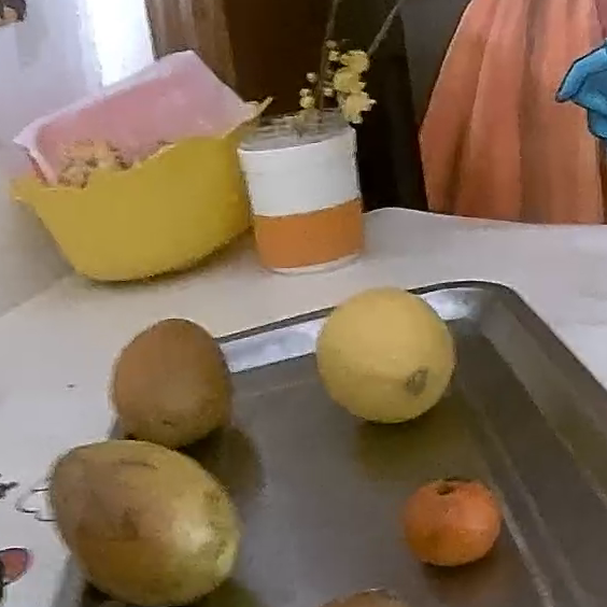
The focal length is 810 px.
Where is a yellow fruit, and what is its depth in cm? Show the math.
Pixel: (387, 353)
Opposite edges: (336, 308), (433, 405)
Span in pixels = sqrt((433 - 336)**2 + (405 - 308)**2) = 137 px
Real span ~ 5.7 cm
Distance = focal length * real span / span in pixels = 810 * 5.7 / 137 = 33.7 cm
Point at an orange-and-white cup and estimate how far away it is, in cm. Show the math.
Pixel: (304, 188)
Opposite edges: (295, 121), (309, 270)
Span in pixels = sqrt((309 - 295)**2 + (270 - 121)**2) = 150 px
Real span ~ 10.7 cm
Distance = focal length * real span / span in pixels = 810 * 10.7 / 150 = 57.8 cm
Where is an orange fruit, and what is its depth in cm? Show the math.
Pixel: (453, 519)
Opposite edges: (403, 523), (502, 523)
Span in pixels = 502 - 403 = 99 px
Real span ~ 3.1 cm
Distance = focal length * real span / span in pixels = 810 * 3.1 / 99 = 25.4 cm
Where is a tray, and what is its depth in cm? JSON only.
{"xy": [603, 523], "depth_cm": 25.5}
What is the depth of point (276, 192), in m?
0.543
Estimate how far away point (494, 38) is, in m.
0.781
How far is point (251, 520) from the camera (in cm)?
30.1
